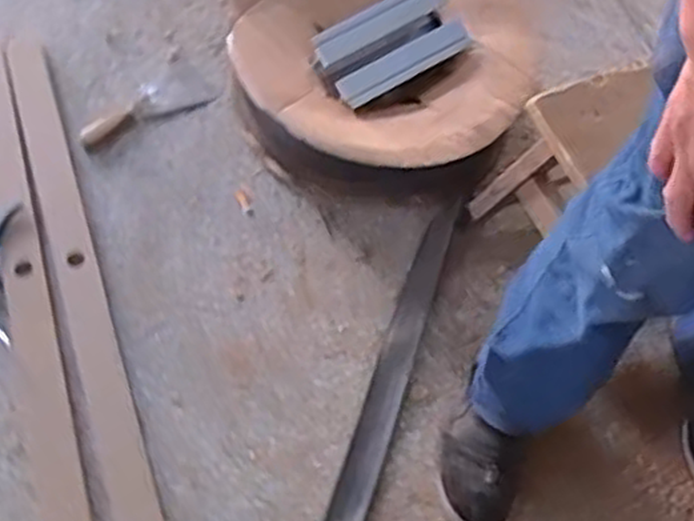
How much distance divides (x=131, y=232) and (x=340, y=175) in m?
0.294

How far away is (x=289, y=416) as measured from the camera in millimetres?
975

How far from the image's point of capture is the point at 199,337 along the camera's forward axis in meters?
1.009

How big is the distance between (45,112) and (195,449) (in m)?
0.543

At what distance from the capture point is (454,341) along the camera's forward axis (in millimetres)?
1038

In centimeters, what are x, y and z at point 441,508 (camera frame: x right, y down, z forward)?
(11.1, 29.4, 94.5)

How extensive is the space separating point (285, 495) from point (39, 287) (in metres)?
0.407

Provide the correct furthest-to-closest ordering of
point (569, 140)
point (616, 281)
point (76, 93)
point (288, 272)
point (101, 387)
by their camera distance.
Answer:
point (76, 93)
point (288, 272)
point (101, 387)
point (569, 140)
point (616, 281)

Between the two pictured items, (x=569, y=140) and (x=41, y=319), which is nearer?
(x=569, y=140)

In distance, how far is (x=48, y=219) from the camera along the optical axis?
1.045 meters

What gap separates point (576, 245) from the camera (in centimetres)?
65.1

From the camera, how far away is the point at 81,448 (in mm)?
928

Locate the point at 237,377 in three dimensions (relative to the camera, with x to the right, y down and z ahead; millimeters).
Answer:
(-137, 146, 987)

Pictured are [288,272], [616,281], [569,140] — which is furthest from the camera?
[288,272]

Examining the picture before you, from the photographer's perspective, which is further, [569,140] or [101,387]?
[101,387]

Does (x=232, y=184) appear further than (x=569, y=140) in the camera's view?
Yes

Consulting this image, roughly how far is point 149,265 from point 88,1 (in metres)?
0.473

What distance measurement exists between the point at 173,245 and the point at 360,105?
0.308 meters

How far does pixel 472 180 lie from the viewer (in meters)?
1.126

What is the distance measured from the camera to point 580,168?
2.775ft

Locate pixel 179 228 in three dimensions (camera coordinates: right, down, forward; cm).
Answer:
(-22.9, -4.3, 107.8)

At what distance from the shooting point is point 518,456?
38.02 inches

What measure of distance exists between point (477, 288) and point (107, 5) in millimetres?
715
